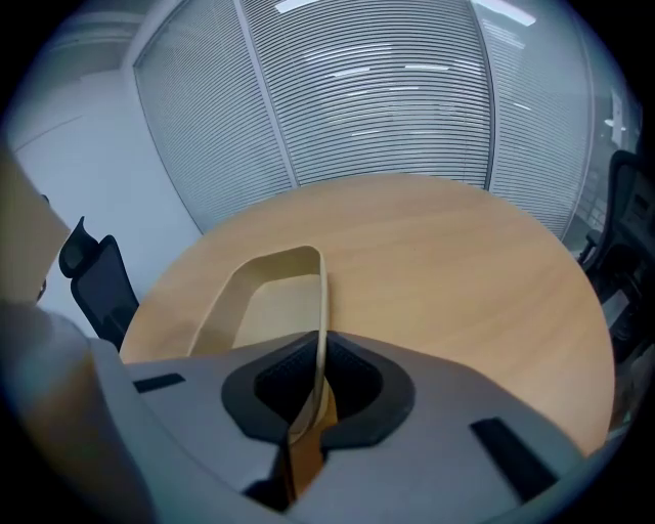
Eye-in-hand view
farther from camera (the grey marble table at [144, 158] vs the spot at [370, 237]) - Not visible.
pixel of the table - [461, 267]
